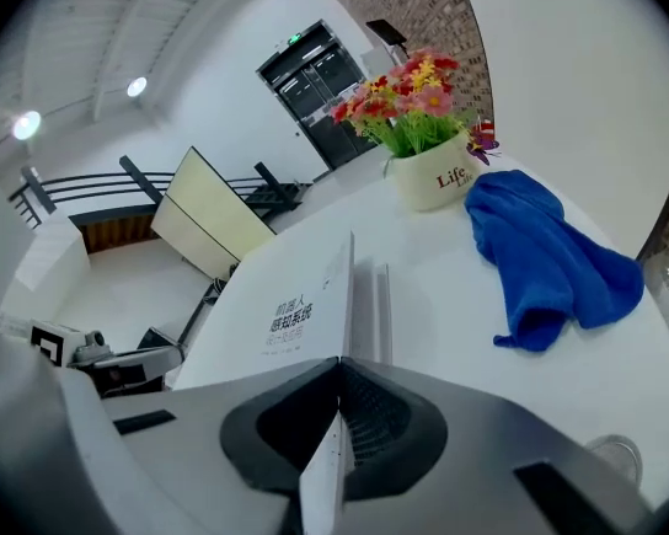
does pixel x=428, y=132 exceed 40cm in distance from the camera
Yes or no?

no

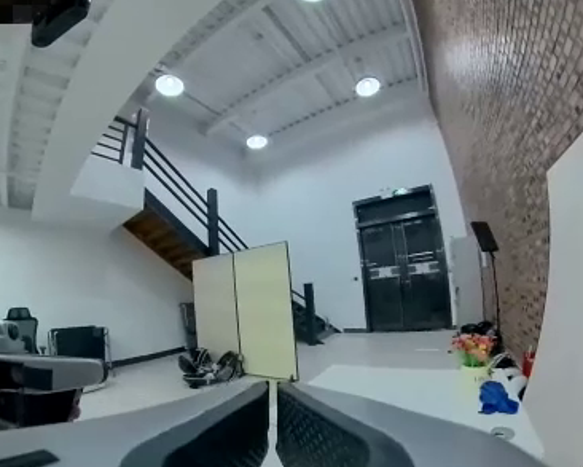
does pixel x=182, y=263 exceed 600cm in distance from the camera
Yes or no?

no

